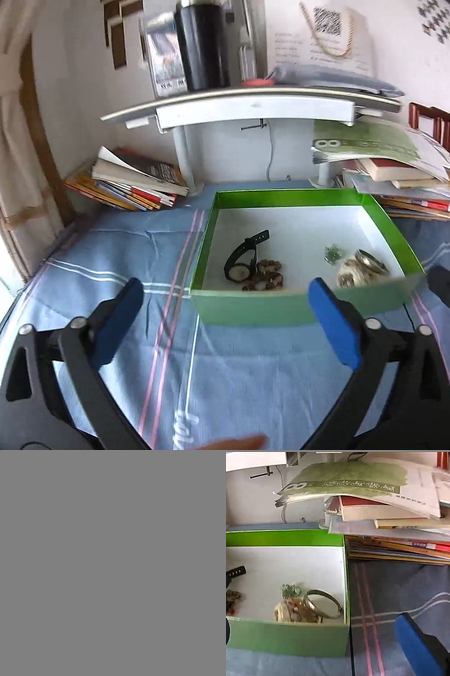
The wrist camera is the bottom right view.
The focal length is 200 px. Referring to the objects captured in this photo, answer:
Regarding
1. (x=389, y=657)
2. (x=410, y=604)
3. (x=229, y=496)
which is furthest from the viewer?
(x=229, y=496)

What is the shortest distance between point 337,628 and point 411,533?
0.731 ft

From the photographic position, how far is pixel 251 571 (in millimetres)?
357

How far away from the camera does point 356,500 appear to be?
30.4 centimetres

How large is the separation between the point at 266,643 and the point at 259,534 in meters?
0.209

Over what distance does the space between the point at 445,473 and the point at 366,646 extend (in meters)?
0.404

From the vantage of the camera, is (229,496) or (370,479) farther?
(229,496)

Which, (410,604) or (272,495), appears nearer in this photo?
(410,604)

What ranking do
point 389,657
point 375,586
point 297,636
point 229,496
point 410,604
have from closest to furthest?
1. point 297,636
2. point 389,657
3. point 410,604
4. point 375,586
5. point 229,496

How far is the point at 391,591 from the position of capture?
1.058ft

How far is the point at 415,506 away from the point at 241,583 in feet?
1.028

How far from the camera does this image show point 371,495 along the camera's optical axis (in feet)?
0.842

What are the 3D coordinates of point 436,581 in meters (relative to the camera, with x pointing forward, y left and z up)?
(0.329, -0.179, -0.032)

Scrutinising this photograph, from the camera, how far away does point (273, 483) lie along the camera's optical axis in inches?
19.97

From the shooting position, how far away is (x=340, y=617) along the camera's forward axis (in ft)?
0.923

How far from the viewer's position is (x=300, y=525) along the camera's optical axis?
56.3cm

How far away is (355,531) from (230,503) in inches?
16.76

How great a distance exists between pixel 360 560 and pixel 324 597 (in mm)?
111

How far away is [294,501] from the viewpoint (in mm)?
289

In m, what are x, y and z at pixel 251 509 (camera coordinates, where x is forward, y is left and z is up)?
(0.547, 0.259, 0.166)

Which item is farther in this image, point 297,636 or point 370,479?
point 370,479

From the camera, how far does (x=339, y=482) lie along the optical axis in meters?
0.296

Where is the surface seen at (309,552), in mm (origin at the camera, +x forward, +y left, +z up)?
(370, 53, 22)
